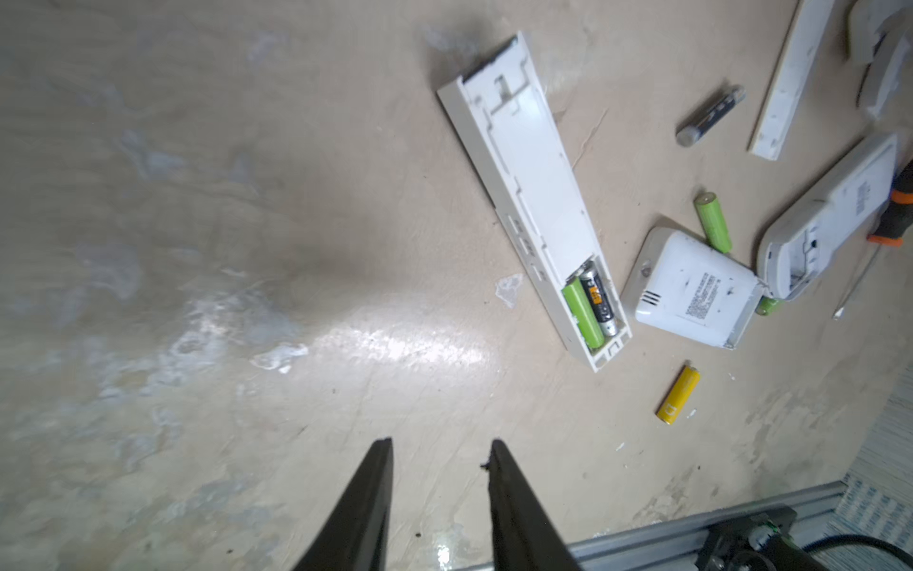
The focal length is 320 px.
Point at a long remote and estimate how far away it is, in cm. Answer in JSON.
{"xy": [523, 188], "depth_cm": 12.6}
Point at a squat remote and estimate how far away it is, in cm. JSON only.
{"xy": [692, 291], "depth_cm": 19.1}
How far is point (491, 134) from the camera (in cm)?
11.5
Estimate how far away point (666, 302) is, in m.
0.19
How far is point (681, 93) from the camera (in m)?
0.17
